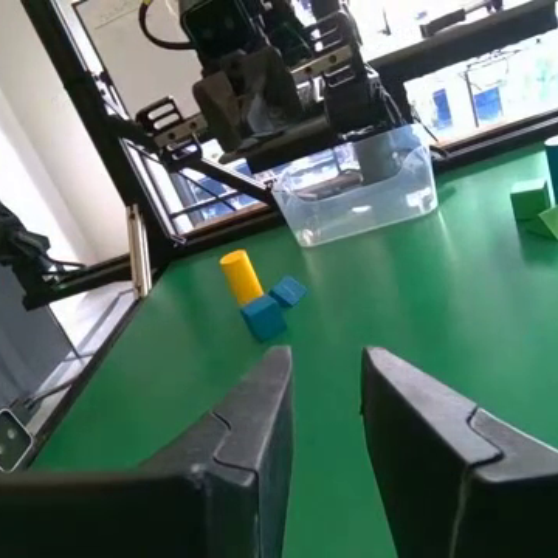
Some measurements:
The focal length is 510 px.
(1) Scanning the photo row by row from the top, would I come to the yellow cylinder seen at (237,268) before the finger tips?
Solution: Yes.
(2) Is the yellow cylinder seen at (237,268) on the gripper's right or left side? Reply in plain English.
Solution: Confirmed: left.
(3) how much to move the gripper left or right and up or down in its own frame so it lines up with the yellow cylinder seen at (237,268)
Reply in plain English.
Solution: Shift 6.1 cm left and 11.8 cm down.
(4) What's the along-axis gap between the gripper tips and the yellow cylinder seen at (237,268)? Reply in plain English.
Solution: Approximately 40.6 cm.
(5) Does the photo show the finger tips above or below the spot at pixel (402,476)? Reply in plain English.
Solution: In the photo, the finger tips are above the spot at pixel (402,476).
